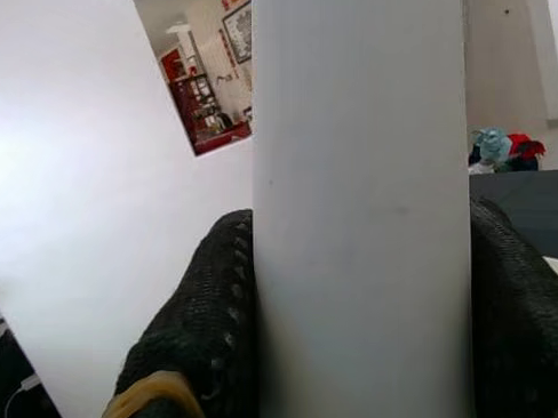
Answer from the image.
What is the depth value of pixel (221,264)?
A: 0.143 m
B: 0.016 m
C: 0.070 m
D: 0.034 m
C
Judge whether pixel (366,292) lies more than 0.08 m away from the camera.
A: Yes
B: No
B
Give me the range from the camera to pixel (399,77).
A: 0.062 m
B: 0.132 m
A
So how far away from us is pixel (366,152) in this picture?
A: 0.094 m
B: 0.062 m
B
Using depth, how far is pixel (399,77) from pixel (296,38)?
0.015 m.
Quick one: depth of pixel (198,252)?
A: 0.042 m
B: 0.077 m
B
